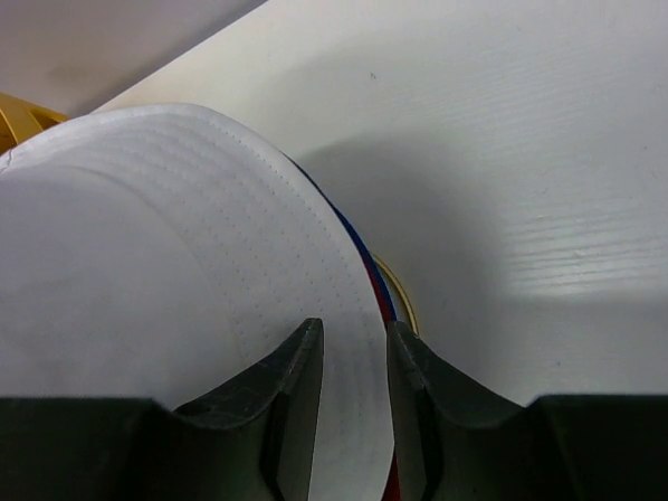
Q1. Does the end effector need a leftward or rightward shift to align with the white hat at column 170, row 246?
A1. Left.

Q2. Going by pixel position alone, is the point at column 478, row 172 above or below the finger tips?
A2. Above.

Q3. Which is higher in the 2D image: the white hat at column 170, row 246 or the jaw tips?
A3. The white hat at column 170, row 246.

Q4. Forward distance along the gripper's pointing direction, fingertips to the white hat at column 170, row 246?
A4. 0.5 inches.

